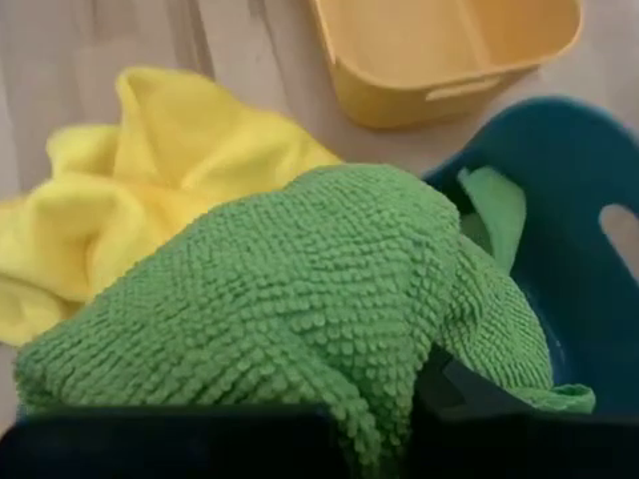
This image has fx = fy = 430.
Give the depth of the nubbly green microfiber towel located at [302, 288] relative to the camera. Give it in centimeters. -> About 6.9 centimeters.
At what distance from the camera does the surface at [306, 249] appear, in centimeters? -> Roughly 7.5 centimeters.
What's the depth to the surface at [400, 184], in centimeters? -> Depth: 9.1 centimeters.
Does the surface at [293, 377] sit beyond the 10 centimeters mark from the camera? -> no
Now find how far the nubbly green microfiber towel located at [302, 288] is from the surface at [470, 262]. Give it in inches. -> About 2.0 inches.
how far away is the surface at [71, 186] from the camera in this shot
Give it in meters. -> The camera is 0.213 meters from the surface at [71, 186].
